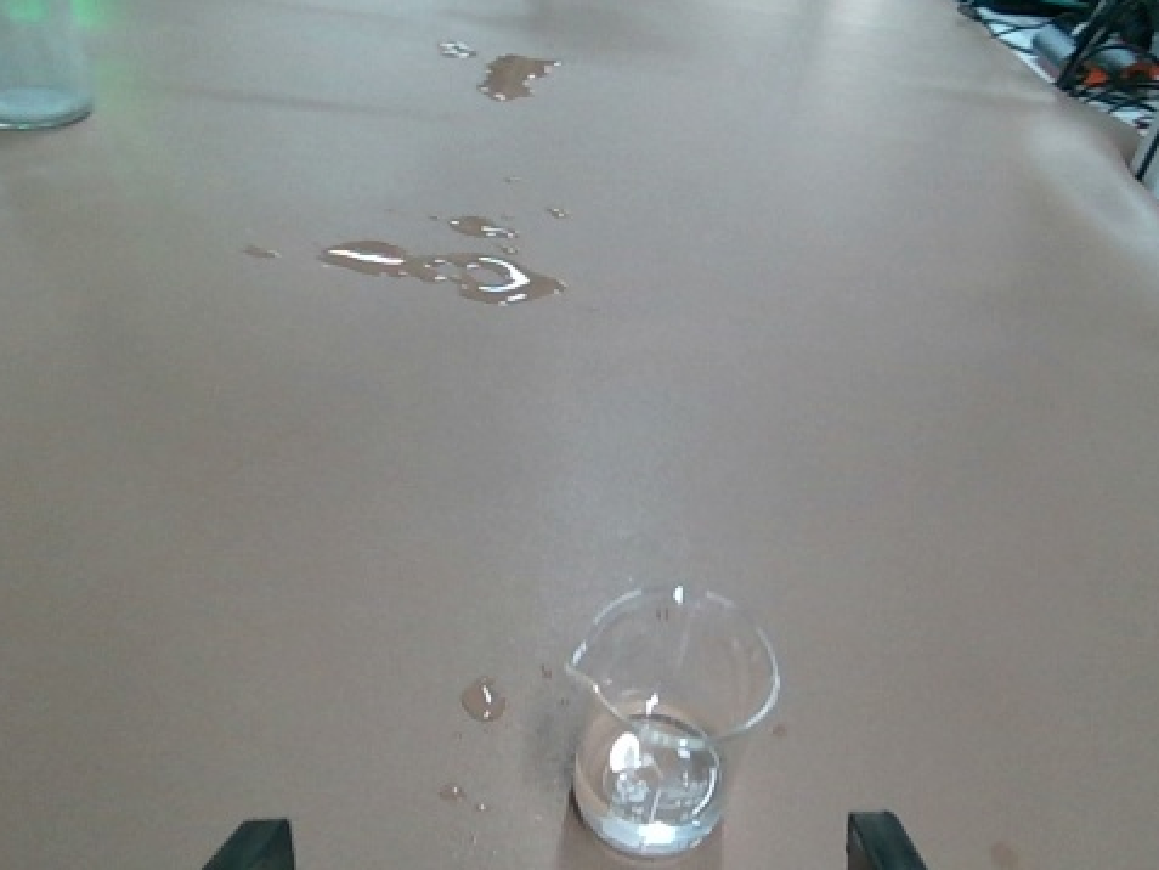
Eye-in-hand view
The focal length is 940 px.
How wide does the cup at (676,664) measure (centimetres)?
5.2 cm

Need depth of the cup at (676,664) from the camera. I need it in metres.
0.313 m

